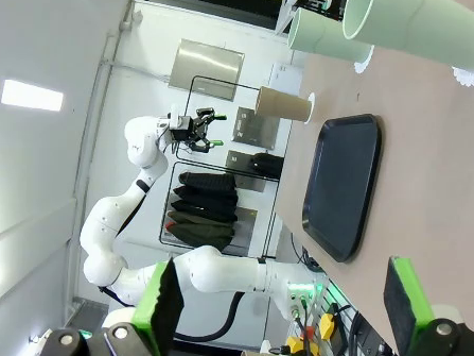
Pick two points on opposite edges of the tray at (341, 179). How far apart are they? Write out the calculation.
Physical span ≈ 26.7 cm
Opposite edges: (325, 251), (356, 115)
Span in pixels = √((356 - 325)² + (251 - 115)²) = 139 px
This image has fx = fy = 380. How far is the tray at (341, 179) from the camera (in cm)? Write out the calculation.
Distance from the camera = focal length · physical span / span in pixels = 380 · 26.7 / 139 = 73.0 cm
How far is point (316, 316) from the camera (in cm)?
106.0
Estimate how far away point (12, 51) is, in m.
2.083
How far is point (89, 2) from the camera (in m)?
3.099
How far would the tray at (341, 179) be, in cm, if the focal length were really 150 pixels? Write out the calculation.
Distance from the camera = focal length · physical span / span in pixels = 150 · 26.7 / 139 = 28.8 cm
